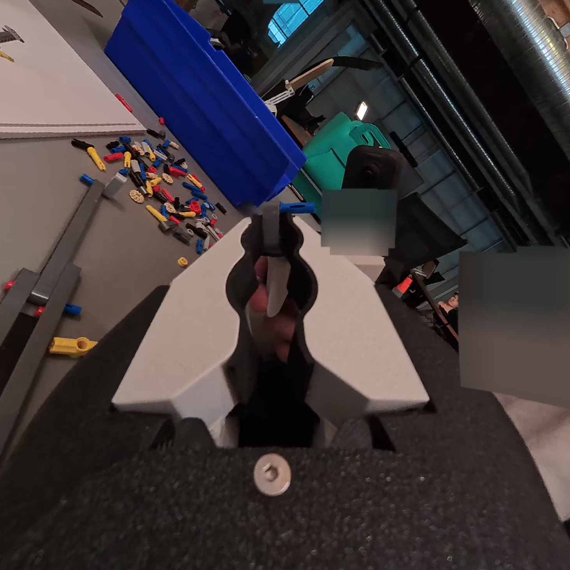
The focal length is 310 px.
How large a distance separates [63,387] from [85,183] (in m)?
0.211

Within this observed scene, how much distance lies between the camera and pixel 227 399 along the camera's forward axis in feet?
0.236

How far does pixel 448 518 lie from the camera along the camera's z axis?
4.9 centimetres

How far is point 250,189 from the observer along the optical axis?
0.411m

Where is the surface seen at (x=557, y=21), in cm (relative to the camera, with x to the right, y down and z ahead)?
(275.4, -268.7, 300.2)

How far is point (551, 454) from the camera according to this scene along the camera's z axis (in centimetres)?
25.1

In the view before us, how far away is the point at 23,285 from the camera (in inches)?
5.78

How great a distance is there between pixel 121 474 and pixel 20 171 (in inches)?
8.57

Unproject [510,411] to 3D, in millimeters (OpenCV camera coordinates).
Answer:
(202, 111, 300)

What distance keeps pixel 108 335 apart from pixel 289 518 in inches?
2.33

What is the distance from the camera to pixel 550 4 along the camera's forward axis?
2.942m

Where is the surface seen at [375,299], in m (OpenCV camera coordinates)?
(0.026, 0.003, 0.093)

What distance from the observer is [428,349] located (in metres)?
0.079

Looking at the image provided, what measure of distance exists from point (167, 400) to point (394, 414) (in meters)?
0.046

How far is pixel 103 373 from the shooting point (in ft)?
0.231

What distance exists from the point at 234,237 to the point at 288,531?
0.089 meters

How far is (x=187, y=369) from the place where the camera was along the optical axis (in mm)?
72
